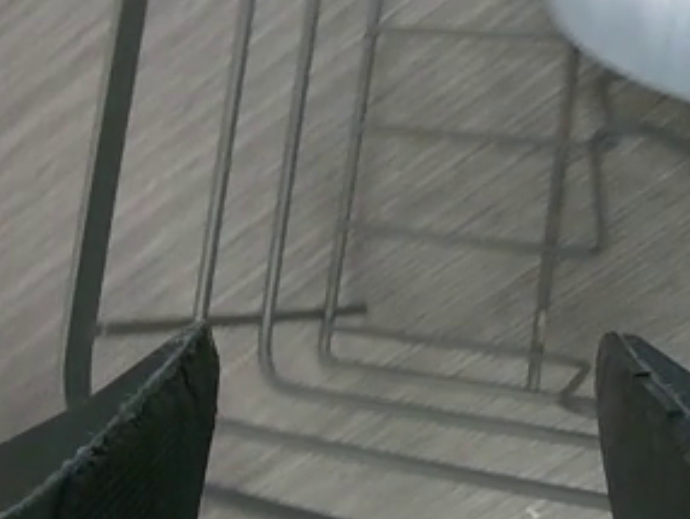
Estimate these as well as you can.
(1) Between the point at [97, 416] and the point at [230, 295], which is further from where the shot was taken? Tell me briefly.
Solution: The point at [230, 295] sits farther back.
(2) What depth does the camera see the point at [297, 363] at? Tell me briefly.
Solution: It's 0.306 m away.
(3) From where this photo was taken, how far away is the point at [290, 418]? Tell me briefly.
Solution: 0.306 m, roughly.
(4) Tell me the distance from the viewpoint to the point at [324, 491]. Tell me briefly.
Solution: Depth: 0.299 m.
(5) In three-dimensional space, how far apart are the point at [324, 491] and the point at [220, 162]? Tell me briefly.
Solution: Looks like 0.111 m.
